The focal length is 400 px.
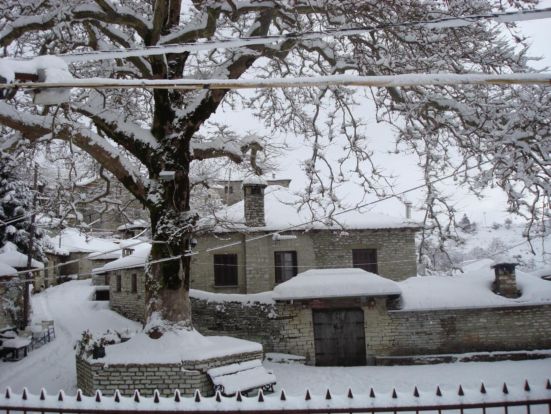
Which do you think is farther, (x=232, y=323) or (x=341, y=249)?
(x=341, y=249)

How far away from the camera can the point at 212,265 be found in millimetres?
17719

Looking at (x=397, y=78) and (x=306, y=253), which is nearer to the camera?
(x=397, y=78)

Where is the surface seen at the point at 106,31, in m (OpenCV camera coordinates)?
(-3.99, -4.14, 9.48)

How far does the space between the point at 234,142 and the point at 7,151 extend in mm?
5136

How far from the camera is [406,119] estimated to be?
9531 millimetres

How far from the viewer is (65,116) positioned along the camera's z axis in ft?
27.9

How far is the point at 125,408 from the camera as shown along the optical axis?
3.84m

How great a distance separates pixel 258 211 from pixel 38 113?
31.0 feet

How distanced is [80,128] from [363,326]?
36.5 ft

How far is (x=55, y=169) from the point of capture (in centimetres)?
1622

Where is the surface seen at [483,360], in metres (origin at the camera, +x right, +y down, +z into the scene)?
(6.98, 5.14, 13.48)

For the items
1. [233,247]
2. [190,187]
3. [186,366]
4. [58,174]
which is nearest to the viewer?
[186,366]

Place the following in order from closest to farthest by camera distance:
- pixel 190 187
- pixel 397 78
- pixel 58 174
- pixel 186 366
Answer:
pixel 397 78
pixel 186 366
pixel 190 187
pixel 58 174

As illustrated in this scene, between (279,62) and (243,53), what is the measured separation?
6.24 feet

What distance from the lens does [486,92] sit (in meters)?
8.85

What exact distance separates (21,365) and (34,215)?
198 inches

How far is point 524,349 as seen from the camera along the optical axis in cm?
1383

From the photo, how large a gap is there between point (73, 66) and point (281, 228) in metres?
10.8

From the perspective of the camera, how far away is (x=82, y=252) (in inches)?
1299

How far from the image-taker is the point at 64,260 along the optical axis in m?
34.9

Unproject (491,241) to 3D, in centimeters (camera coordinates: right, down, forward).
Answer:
(2483, 391, 4609)

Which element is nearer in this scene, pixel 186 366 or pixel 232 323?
pixel 186 366
